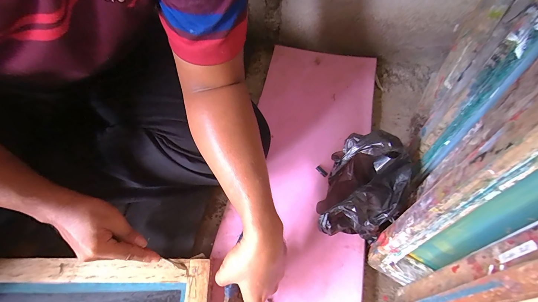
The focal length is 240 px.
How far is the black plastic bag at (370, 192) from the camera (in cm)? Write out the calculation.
Opposite edges: (372, 131), (372, 241)
True size ≈ 18.4 cm
Size in pixels = 241 − 131 = 110 px
Depth = focal length × true size ÷ size in pixels = 240 × 18.4 ÷ 110 = 40.1 cm
